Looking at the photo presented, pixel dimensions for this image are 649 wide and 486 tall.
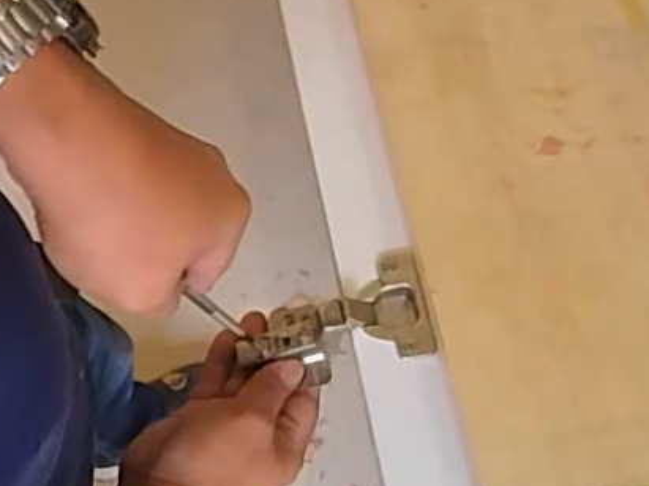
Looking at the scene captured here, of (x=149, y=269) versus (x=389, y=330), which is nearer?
(x=149, y=269)

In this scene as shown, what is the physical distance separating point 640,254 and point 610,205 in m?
0.03

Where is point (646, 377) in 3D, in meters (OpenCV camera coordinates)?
(0.161, 0.068, 0.453)

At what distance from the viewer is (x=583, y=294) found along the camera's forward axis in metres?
0.47

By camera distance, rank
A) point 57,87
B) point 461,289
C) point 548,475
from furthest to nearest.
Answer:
1. point 461,289
2. point 548,475
3. point 57,87

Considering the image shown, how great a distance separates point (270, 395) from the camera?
1.564 feet

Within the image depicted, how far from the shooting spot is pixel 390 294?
497 mm

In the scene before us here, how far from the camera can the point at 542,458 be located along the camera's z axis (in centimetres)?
43.1

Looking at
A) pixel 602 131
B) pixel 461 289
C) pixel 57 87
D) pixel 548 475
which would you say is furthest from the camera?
pixel 602 131

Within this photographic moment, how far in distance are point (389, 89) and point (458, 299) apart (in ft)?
0.47

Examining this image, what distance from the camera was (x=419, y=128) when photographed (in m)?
0.52

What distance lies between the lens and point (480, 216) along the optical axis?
48.7cm

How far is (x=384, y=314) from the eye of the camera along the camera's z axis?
0.49 m

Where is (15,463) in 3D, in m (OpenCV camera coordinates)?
(-0.121, 0.086, 0.333)

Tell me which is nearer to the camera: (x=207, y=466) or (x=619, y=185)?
(x=207, y=466)

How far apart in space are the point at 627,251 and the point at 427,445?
0.15m

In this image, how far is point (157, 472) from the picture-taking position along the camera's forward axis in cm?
42.9

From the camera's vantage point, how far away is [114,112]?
0.32 meters

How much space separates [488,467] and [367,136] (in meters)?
0.21

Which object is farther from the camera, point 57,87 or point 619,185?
point 619,185

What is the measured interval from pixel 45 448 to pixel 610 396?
27.4 centimetres

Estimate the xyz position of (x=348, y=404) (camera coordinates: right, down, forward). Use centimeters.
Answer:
(3.4, 23.8, 128.6)

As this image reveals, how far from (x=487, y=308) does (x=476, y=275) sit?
0.75 inches
